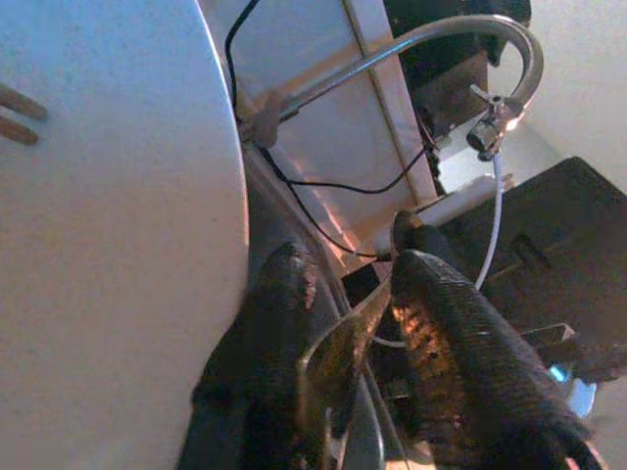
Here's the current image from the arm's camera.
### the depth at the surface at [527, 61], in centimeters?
39.5

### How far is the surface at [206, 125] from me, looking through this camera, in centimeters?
9.8

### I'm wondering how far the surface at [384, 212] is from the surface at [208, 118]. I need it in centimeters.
68.5

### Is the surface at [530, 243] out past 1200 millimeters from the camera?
nope

